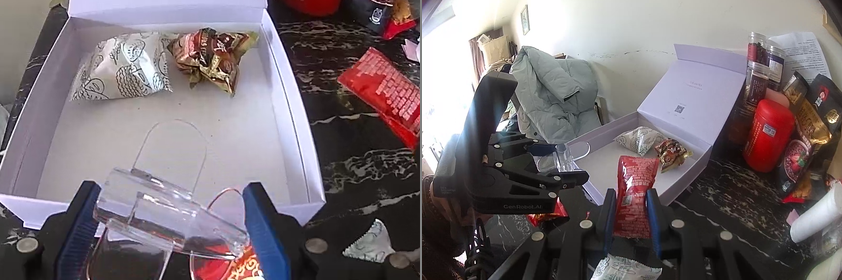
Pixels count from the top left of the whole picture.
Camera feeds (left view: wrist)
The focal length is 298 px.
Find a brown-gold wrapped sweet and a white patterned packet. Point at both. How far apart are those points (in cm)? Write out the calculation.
Brown-gold wrapped sweet: pixel (211, 59), depth ≈ 26.5 cm
White patterned packet: pixel (124, 73), depth ≈ 27.5 cm
Gap in the image plane ≈ 8.1 cm
Depth gap = 27.5 - 26.5 = 1.0 cm
Straight-line distance = sqrt(gap in the image plane^2 + depth gap^2) = sqrt(8.1^2 + 1.0^2) = 8.2 cm
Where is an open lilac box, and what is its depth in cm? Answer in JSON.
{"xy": [299, 136], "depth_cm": 21.1}
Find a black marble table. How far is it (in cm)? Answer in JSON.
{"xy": [376, 184], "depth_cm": 21.7}
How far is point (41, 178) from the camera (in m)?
0.243
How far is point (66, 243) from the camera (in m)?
0.076
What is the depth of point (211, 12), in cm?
30.9
